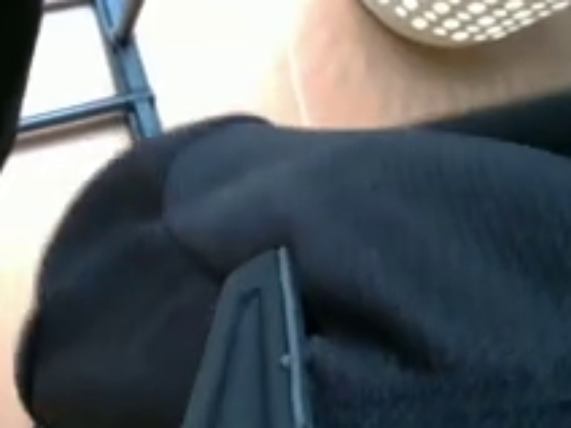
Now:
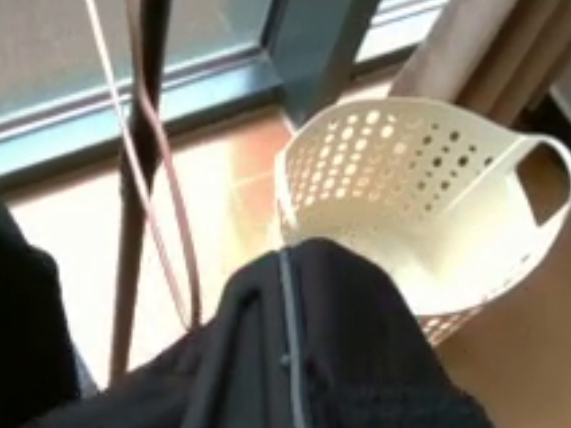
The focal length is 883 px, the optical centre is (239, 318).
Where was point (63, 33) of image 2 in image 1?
out of view
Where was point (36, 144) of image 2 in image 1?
out of view
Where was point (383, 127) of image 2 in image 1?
out of view
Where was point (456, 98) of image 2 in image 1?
out of view
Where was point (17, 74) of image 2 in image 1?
out of view
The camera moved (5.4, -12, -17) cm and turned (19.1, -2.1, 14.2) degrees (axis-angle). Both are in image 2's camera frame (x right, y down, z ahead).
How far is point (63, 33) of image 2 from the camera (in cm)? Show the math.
Same point in image 1: out of view, so can't triangulate
Estimated depth ≈ 134.6 cm
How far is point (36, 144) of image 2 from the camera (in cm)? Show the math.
Same point in image 1: out of view, so can't triangulate
Estimated depth ≈ 147.4 cm
